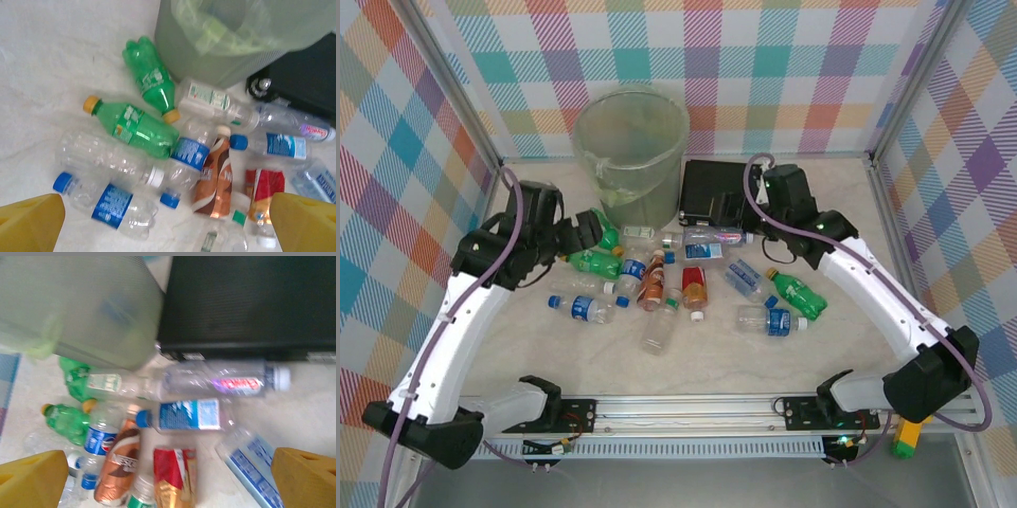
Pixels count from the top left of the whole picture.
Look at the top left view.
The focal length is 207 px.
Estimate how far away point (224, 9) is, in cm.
20.7
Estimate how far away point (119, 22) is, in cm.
41.8
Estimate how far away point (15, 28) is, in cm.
36.7
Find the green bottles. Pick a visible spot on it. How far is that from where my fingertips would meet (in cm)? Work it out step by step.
Where the fingertips would meet: pixel (166, 204), depth ≈ 9.3 cm
Green bottles: pixel (139, 126), depth ≈ 31.7 cm
Ahead = object depth - fingertip depth = 31.7 - 9.3 = 22.4 cm
Right of the fingertips ≈ -4.0 cm
Down from the fingertips ≈ -3.6 cm
Distance = √(ahead² + right² + down²) = √(22.4² + (-4.0)² + (-3.6)²) = 23.0 cm
